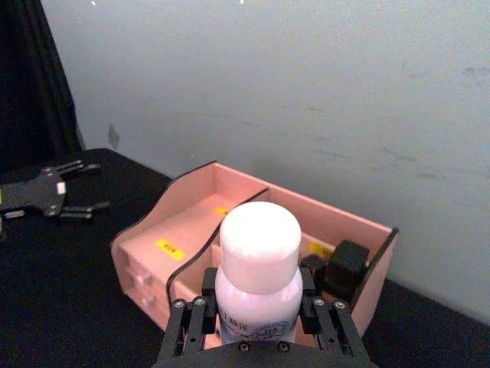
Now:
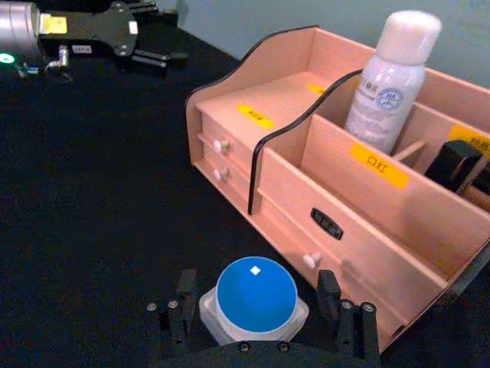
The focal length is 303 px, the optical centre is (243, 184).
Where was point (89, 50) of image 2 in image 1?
[22, 214]
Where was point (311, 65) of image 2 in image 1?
[217, 189]
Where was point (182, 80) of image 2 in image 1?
[115, 205]
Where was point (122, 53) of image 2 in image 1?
[51, 213]
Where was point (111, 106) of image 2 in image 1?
[47, 244]
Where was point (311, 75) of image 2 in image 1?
[218, 197]
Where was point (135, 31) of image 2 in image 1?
[62, 191]
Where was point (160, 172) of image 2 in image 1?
[94, 307]
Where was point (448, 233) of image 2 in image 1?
hidden
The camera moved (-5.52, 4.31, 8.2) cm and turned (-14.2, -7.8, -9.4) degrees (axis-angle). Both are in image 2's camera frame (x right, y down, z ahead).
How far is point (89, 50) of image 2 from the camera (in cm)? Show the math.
Match in image 1: (22, 214)
Lens distortion: small
Without the rotation = (22, 214) rotated by (14.2, 7.8, 9.4) degrees = (80, 108)
Parallax in y = 108 - 50 = 58 px
Pixels from centre = 108 - 184 = -76 px
Depth = (focal length · move down - pixels from centre · move ahead) / parallax = (303 · 4.31 - (-76) · 8.2) / 58 = (1305.93 - (-623.2)) / 58 = 1929.13 / 58 = 33.3 cm
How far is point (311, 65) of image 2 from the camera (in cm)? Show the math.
Match in image 1: (217, 189)
Lens distortion: small
Without the rotation = (217, 189) rotated by (14.2, 7.8, 9.4) degrees = (264, 112)
Parallax in x = 264 - 311 = -47 px
Pixels from centre = 264 - 243 = 21 px
Depth = (focal length · move right - pixels from centre · move ahead) / parallax = (303 · (-5.52) - 21 · 8.2) / (-47) = (-1672.56 - 172.2) / (-47) = -1844.76 / (-47) = 39.3 cm
